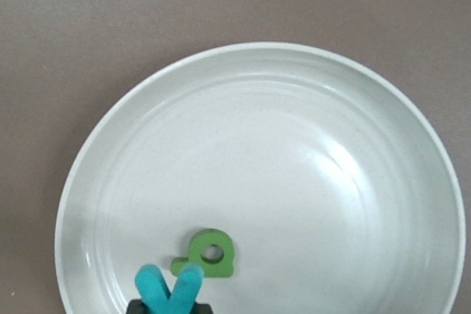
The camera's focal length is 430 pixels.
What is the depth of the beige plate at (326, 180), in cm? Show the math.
Actual span ≈ 19.2 cm
Opposite edges: (68, 176), (465, 235)
Span in the image = √((465 - 68)² + (235 - 176)²) = 401 px
Distance from the camera = focal length · actual span / span in the image = 430 · 19.2 / 401 = 20.6 cm
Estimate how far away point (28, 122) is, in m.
0.223
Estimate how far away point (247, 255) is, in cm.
23.1
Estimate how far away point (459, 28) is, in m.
0.221
